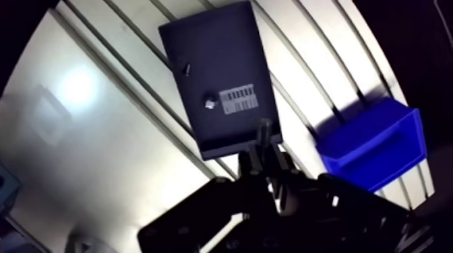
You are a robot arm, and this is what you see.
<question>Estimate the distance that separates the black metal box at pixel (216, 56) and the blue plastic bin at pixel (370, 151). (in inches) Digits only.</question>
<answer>12.4</answer>
